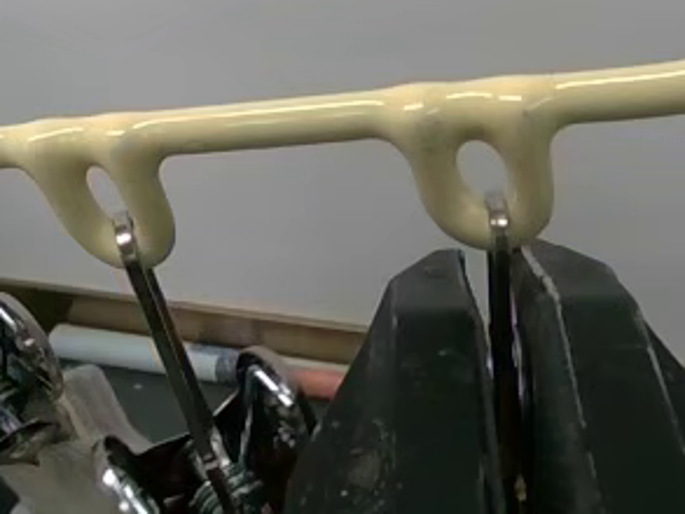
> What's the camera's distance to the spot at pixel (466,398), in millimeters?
Its depth is about 71 mm.
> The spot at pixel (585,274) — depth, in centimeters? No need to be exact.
Somewhere near 9 cm.
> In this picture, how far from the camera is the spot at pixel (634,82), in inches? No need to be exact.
4 in from the camera.
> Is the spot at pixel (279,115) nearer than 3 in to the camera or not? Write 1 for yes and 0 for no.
0
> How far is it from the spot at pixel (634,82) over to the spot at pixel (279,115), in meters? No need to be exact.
They're about 0.04 m apart.
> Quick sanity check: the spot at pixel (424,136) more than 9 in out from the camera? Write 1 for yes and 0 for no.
0
